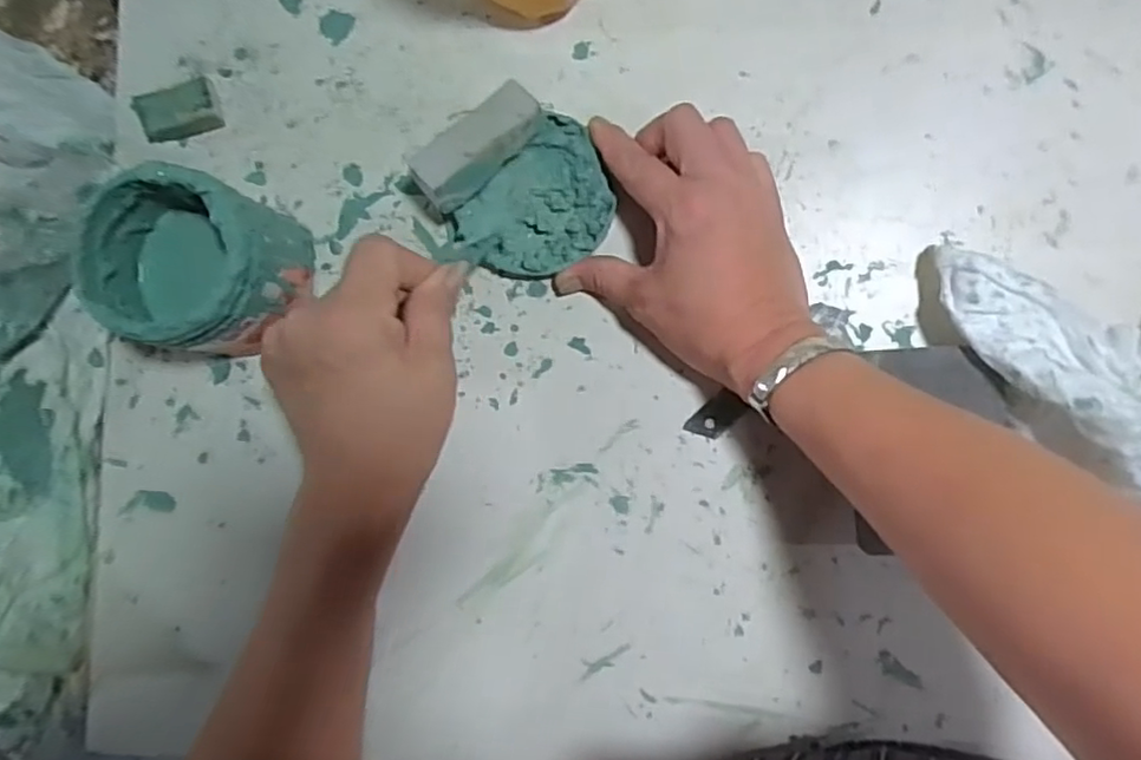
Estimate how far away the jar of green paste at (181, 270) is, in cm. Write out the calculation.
Edge pixels: (75, 258), (315, 258)
True size ≈ 12.0 cm
Size in the image = 315 - 75 = 240 px
Focal length ≈ 740 px
Depth = focal length * true size / size in the image = 740 * 12.0 / 240 = 37.0 cm
